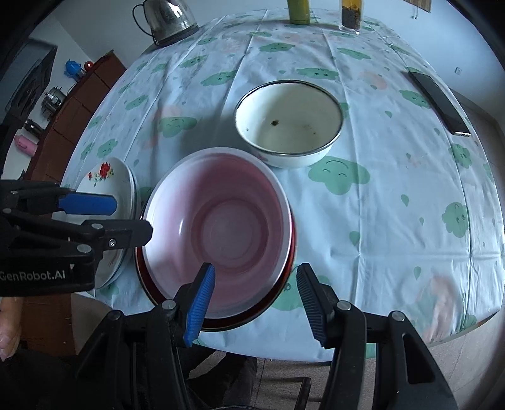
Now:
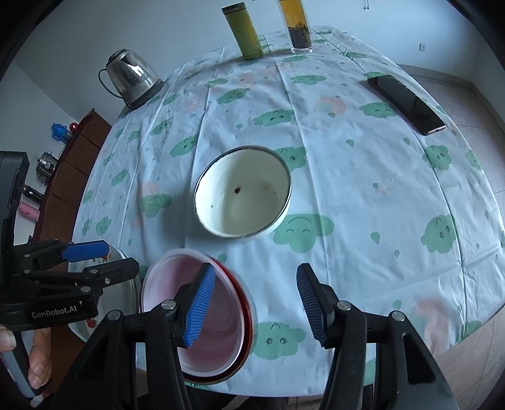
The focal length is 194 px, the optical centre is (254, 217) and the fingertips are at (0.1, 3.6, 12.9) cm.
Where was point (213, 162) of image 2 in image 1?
[259, 87]
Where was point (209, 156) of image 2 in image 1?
[247, 90]
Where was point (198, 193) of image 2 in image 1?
[238, 110]
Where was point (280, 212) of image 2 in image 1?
[325, 144]
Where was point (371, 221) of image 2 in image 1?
[402, 184]
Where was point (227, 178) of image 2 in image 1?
[269, 106]
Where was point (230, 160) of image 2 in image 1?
[277, 90]
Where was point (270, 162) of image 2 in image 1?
[319, 101]
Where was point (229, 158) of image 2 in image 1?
[278, 88]
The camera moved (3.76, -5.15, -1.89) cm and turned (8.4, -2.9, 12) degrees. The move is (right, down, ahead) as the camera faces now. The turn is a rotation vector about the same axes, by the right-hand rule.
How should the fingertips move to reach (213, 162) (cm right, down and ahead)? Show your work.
In image 1: (259, 87)
Lens distortion: too large to triangulate
Depth ≈ 21.9 cm
Right of the camera ≈ -4.9 cm
Down from the camera ≈ -6.5 cm
Offset = (right, down, depth) - fingertips = (-4.9, -6.5, 21.9) - (0.1, 3.6, 12.9) = (-5.0, -10.1, 9.0) cm
Between the fingers? no
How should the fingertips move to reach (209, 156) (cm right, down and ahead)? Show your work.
In image 1: (247, 90)
Lens distortion: too large to triangulate
Depth ≈ 29.3 cm
Right of the camera ≈ -7.2 cm
Down from the camera ≈ -9.7 cm
Offset = (right, down, depth) - fingertips = (-7.2, -9.7, 29.3) - (0.1, 3.6, 12.9) = (-7.3, -13.3, 16.4) cm
Between the fingers? no
